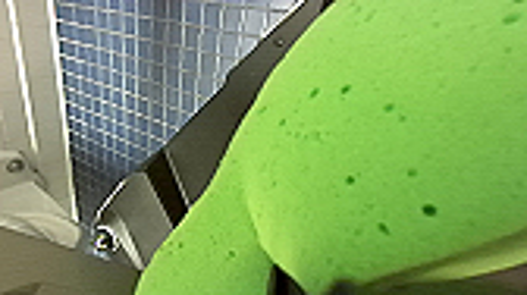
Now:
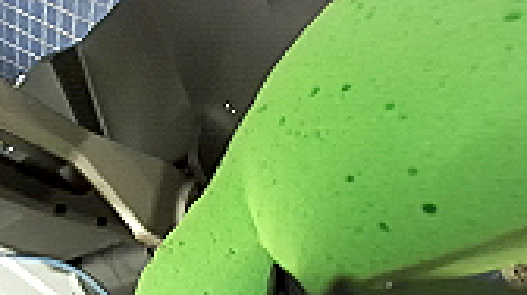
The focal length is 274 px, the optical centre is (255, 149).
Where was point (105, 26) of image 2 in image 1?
[189, 132]
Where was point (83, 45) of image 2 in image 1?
[170, 149]
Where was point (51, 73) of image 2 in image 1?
[147, 183]
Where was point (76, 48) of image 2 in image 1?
[164, 152]
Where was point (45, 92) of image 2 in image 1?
[142, 199]
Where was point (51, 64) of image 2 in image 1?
[146, 174]
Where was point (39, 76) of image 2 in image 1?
[135, 185]
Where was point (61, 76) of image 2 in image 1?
[155, 185]
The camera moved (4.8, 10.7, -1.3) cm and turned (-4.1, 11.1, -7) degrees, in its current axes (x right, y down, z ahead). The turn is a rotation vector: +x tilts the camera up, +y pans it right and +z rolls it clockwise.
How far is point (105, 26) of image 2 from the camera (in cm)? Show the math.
Same point in image 1: (189, 132)
Lens distortion: small
With the camera's turn undone = (189, 132) rotated by (4.1, -11.1, 7) degrees = (133, 98)
Disparity in y = 98 − 26 = 72 px
Pixels from centre = 98 − 149 = -51 px
Depth = (focal length × move down − pixels from centre × move ahead) ÷ disparity = (274 × 10.7 − (-51) × (-1.3)) ÷ 72 = (2931.8 − 66.3) ÷ 72 = 2865.5 ÷ 72 = 39.8 cm
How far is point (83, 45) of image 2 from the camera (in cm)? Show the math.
Same point in image 1: (170, 149)
Lens distortion: small
With the camera's turn undone = (170, 149) rotated by (4.1, -11.1, 7) degrees = (109, 114)
Disparity in y = 114 − 45 = 69 px
Pixels from centre = 114 − 149 = -35 px
Depth = (focal length × move down − pixels from centre × move ahead) ÷ disparity = (274 × 10.7 − (-35) × (-1.3)) ÷ 69 = (2931.8 − 45.5) ÷ 69 = 2886.3 ÷ 69 = 41.8 cm
